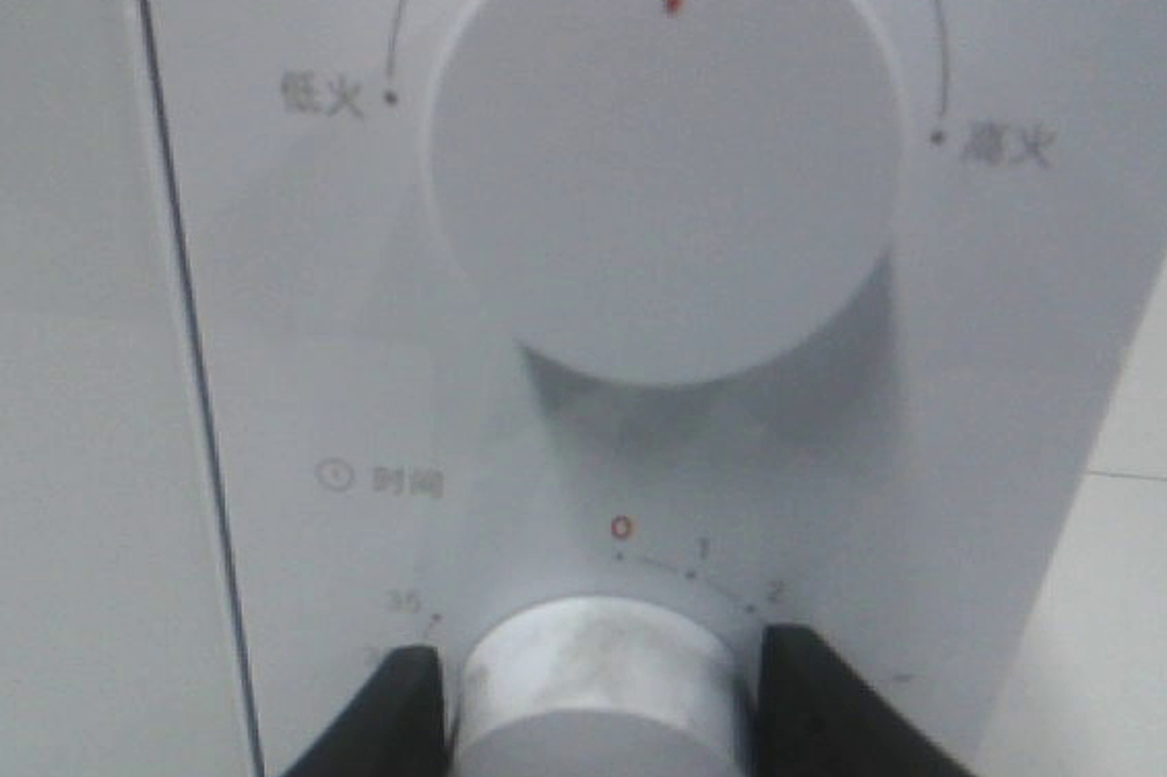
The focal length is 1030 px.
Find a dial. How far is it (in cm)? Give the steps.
Position in the image: (664, 170)
Edges: (430, 184), (895, 184)
Size in pixels = 895 - 430 = 465 px
Actual size ≈ 3.5 cm
Distance = focal length · actual size / size in pixels = 1030 · 3.5 / 465 = 7.8 cm
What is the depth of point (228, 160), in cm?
9.8
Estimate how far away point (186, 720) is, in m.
0.138
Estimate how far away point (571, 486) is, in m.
0.113
